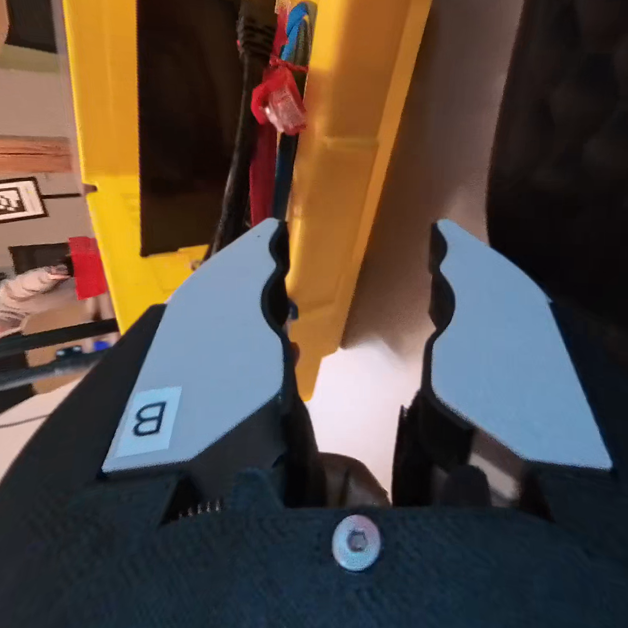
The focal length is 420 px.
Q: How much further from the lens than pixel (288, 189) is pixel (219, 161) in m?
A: 0.116
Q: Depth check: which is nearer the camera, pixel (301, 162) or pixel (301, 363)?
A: pixel (301, 162)
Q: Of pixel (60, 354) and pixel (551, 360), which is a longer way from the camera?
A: pixel (60, 354)
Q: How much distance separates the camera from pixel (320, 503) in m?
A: 0.120
